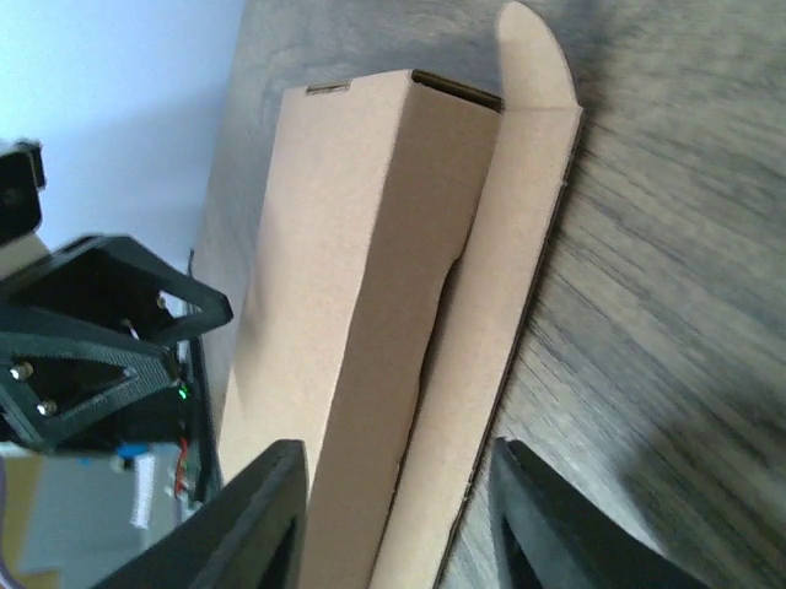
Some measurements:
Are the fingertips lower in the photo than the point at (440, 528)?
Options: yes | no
no
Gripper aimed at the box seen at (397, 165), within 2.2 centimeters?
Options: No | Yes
No
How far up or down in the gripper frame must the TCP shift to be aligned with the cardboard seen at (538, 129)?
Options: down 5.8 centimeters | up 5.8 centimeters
up 5.8 centimeters
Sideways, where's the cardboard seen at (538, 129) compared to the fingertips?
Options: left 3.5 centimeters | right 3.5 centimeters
right 3.5 centimeters
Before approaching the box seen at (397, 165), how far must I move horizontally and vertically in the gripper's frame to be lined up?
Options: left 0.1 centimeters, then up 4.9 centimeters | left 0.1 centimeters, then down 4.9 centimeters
left 0.1 centimeters, then up 4.9 centimeters
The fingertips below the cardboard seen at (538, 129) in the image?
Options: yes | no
yes
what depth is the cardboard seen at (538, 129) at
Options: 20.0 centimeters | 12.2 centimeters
12.2 centimeters
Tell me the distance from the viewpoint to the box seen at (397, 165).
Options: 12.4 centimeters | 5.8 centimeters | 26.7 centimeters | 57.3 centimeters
12.4 centimeters
